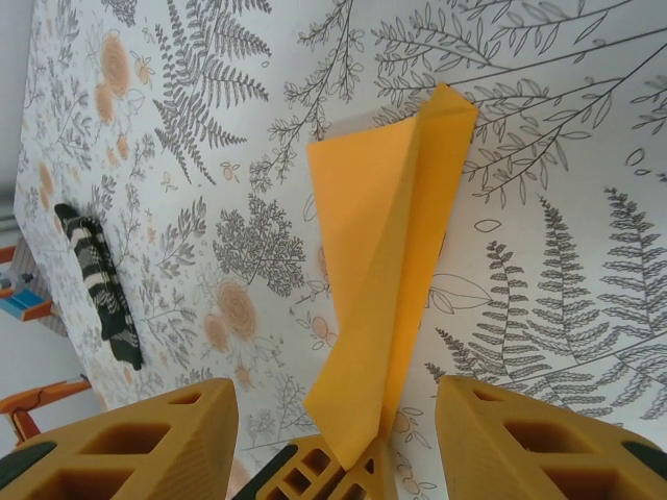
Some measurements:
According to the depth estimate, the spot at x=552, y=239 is 13.1 centimeters from the camera.
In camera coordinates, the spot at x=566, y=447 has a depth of 6.9 centimeters.
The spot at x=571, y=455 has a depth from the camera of 6.0 centimeters.
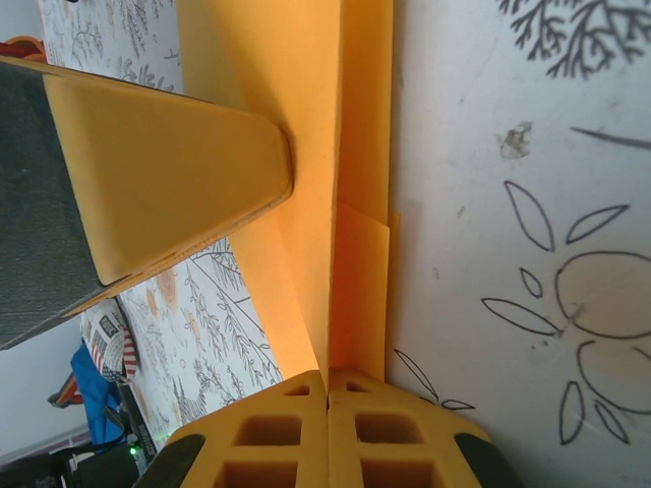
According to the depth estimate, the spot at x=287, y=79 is 8.2 centimeters from the camera.
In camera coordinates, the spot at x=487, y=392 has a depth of 6.4 centimeters.
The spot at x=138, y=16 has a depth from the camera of 16.2 centimeters.
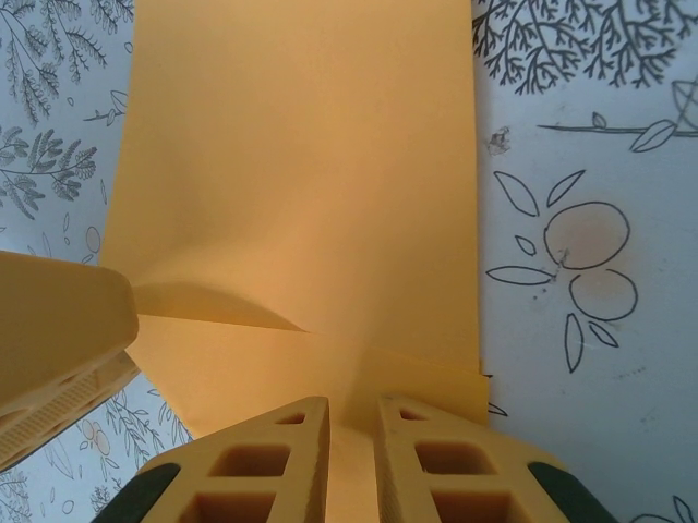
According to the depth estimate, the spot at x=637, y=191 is 6.7 centimeters from the camera.
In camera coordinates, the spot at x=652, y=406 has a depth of 6.8 centimeters.
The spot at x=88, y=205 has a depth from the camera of 15.0 centimeters.
